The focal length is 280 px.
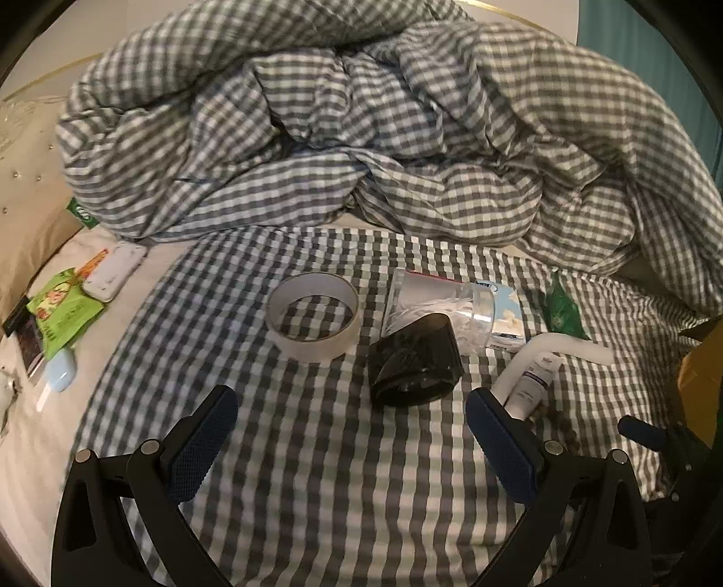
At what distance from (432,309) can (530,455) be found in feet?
0.540

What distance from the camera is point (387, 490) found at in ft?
0.526

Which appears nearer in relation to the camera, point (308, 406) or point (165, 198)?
point (308, 406)

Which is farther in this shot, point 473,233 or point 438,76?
point 473,233

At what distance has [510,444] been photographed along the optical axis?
71 mm

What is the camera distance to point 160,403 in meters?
0.186

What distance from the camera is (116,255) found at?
293mm

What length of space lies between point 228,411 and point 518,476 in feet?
0.350

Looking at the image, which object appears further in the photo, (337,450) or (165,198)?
(165,198)

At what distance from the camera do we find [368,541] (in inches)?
5.28

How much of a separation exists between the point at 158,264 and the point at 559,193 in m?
0.552

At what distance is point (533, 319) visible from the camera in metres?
0.261

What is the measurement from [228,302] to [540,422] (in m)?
0.322

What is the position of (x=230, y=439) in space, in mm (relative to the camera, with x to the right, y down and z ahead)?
(-90, 97, 179)

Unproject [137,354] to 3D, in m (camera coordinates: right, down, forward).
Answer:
(-0.206, 0.044, 0.210)

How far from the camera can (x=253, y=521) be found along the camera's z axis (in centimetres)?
14.3

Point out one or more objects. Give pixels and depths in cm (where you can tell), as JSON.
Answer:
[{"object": "clear jar", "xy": [441, 307]}, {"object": "crumpled checked duvet", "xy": [361, 135], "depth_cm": 29.6}, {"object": "beige headboard", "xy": [26, 203]}, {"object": "tape roll", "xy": [312, 316], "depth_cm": 26.3}, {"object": "white case", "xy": [116, 276], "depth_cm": 27.7}]

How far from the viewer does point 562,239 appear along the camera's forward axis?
0.992 ft
